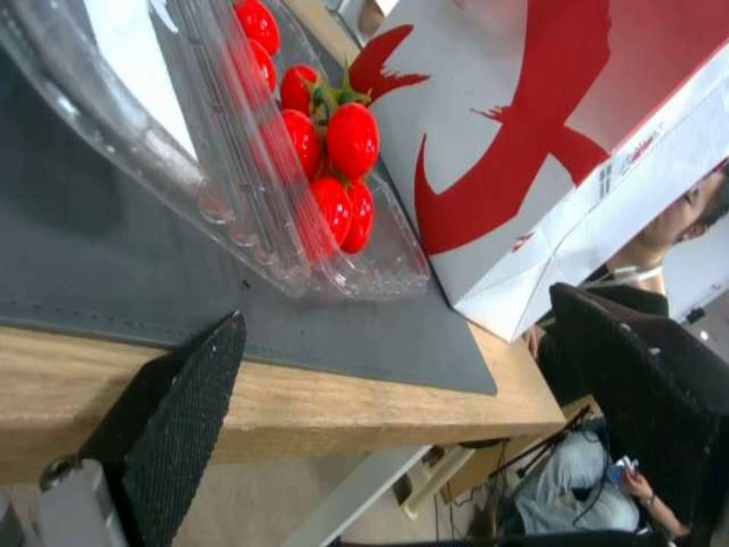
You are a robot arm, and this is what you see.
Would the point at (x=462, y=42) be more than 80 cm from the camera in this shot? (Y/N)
N
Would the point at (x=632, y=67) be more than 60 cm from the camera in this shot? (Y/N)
N
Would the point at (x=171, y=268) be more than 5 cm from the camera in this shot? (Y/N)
Y
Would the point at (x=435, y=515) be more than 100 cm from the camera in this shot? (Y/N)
Y
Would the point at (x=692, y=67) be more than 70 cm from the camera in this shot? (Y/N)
N
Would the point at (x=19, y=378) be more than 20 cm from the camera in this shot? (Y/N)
N
